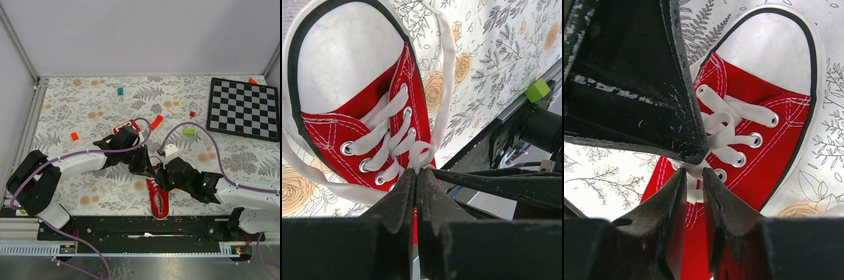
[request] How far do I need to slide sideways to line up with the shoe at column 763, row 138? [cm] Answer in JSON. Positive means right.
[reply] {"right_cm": 4.3}
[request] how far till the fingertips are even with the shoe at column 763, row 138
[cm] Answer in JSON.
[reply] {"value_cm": 2.4}
